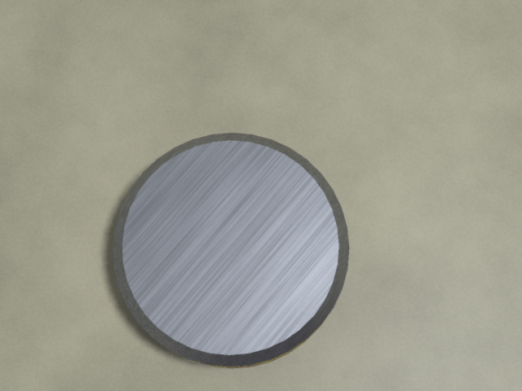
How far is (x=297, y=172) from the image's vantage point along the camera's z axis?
33.4 centimetres

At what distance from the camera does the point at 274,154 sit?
33.5cm

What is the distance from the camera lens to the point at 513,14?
382mm

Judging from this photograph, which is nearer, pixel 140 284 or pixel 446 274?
pixel 140 284

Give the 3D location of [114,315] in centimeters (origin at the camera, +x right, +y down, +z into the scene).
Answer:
(-5.7, 4.7, 35.9)

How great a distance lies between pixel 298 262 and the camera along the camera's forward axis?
32.7 centimetres

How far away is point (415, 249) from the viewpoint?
363 millimetres

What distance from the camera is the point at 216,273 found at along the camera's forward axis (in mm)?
327

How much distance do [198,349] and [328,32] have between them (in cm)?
14.3

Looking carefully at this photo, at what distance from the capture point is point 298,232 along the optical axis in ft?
1.081

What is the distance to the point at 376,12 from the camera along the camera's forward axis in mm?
383

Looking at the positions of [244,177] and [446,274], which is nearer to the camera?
[244,177]

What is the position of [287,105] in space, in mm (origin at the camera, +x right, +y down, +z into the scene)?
(11, -37, 375)

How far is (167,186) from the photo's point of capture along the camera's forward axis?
0.333m

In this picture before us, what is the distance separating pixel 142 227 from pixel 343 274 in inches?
2.90

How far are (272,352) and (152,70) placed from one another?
0.424 ft

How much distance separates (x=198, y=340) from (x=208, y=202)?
0.049 metres

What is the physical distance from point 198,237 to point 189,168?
0.084 ft

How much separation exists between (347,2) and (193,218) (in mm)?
119

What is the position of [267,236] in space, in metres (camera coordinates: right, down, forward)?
(0.002, 0.015, 0.329)
